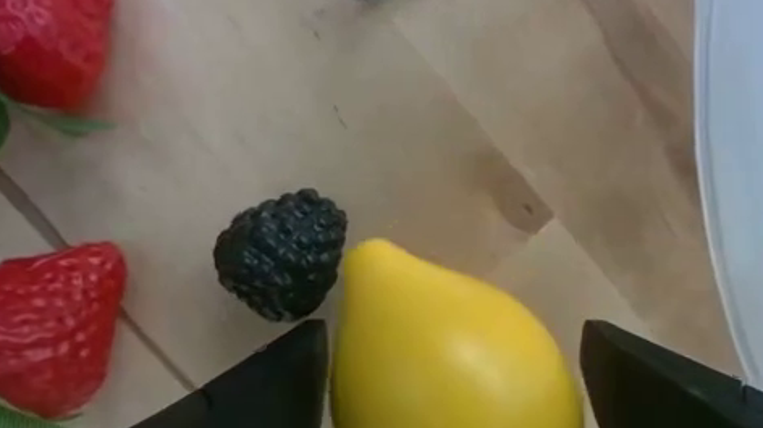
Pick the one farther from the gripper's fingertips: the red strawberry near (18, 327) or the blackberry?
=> The red strawberry
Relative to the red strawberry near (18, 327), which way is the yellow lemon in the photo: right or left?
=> Right
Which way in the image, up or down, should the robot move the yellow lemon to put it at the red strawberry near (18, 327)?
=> Up
